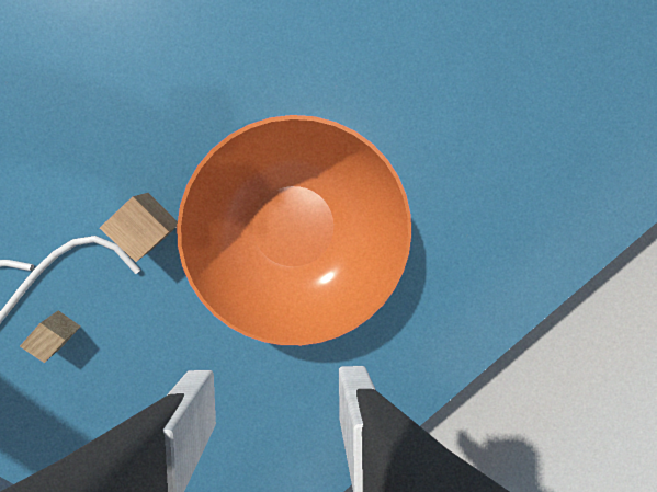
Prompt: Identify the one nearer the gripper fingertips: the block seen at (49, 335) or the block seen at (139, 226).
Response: block seen at (139, 226)

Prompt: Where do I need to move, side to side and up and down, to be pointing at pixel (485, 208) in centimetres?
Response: right: 19.1, then up: 7.7

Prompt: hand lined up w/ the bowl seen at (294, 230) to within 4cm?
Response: nope

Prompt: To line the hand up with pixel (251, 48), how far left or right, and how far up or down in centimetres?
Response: left: 3.7, then up: 21.0

